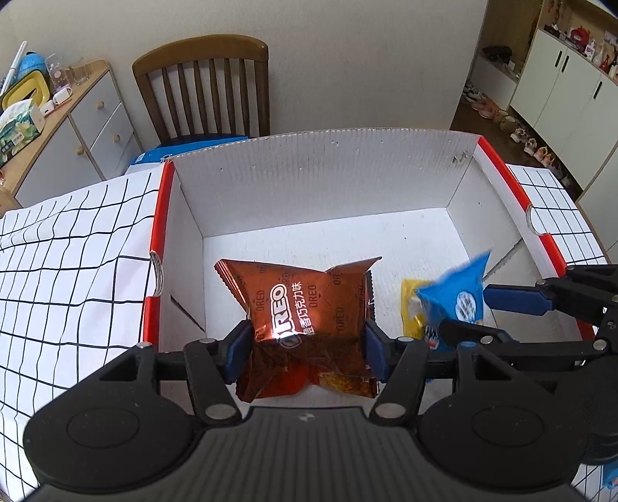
- How far from the wooden chair at 209,85 is the blue packet at 460,297?
(a) 149.3 cm (b) 235.9 cm (c) 94.5 cm
- c
- Does the blue packet at 460,297 or the white black-grid cloth at 70,251 sit farther from the camera?
(a) the white black-grid cloth (b) the blue packet
- a
- Depth-wise, the wooden chair at 209,85 or point 76,151: which comes first?
(a) the wooden chair at 209,85 (b) point 76,151
- b
- Identify whichever of point 533,353 and the brown Oreo packet at 305,309 lies farther from the camera.
(a) the brown Oreo packet at 305,309 (b) point 533,353
- a
- Compare the depth of point 296,311 and point 179,201; which is closer to the camera?
(a) point 179,201 (b) point 296,311
- b
- How far does point 360,306 lie from the point of view of this shot?
(a) 24.3 cm (b) 13.5 cm (c) 78.1 cm (d) 43.6 cm
- b
